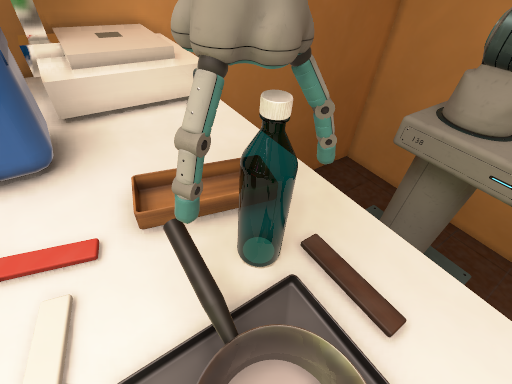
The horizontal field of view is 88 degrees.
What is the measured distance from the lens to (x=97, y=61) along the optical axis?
610 millimetres

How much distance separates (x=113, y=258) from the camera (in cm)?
34.7

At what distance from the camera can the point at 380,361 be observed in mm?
277

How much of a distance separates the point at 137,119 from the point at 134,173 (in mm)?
212

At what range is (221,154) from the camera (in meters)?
0.54

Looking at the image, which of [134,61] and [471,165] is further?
[134,61]

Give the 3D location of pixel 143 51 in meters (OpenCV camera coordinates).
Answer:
(-0.277, -0.346, 0.652)

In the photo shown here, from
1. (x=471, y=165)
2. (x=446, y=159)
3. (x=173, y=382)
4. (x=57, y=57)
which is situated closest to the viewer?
(x=173, y=382)

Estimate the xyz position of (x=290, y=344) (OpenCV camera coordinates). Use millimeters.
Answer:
(33, 144, 250)

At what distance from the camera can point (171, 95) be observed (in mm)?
694

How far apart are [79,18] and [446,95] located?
1.69 m

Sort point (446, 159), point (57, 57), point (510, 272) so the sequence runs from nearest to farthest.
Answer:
point (446, 159) → point (57, 57) → point (510, 272)

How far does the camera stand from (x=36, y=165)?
0.44 metres

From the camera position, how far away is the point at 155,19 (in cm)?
86.5

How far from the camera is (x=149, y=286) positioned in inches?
12.66

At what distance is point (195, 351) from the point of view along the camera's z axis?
0.27m

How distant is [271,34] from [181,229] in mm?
198

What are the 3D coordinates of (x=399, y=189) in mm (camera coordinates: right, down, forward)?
(443, -8, 816)

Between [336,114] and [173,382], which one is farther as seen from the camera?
[336,114]

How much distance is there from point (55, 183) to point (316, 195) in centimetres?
44.5

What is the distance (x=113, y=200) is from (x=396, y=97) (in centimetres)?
177.9

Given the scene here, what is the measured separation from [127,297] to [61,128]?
1.514ft

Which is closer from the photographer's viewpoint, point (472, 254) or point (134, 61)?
point (134, 61)
